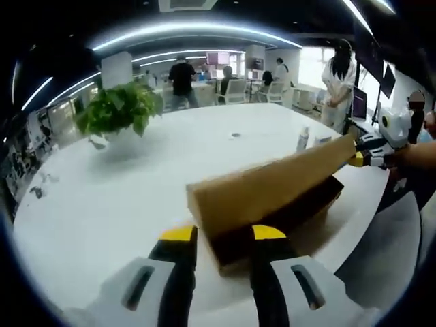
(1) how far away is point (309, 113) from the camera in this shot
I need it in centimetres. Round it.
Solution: 378 cm
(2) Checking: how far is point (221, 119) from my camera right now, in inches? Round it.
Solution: 32 in
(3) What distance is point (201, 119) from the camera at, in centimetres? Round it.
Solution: 82 cm
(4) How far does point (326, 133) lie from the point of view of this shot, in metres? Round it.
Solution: 0.69 m
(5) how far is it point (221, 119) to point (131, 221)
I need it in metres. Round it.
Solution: 0.70 m
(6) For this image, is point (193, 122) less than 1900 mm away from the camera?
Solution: Yes
